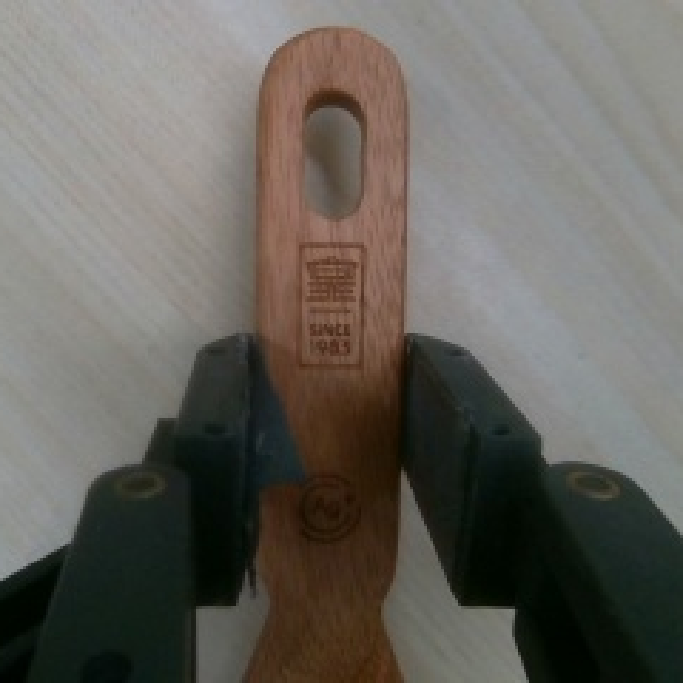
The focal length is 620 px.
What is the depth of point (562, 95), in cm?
12.6
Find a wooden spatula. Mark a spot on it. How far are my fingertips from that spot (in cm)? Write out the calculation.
Where the fingertips would meet: at (318, 377), depth: about 11.2 cm
Wooden spatula: at (331, 286), depth: about 9.3 cm
Ahead = object depth - fingertip depth = 9.3 - 11.2 = -1.9 cm
Right of the fingertips: about 0.0 cm
Down from the fingertips: about -1.5 cm
Straight-line distance = sqrt(ahead^2 + right^2 + down^2) = sqrt((-1.9)^2 + 0.0^2 + (-1.5)^2) = 2.4 cm
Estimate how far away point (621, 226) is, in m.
0.13
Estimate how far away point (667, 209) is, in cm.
12.9
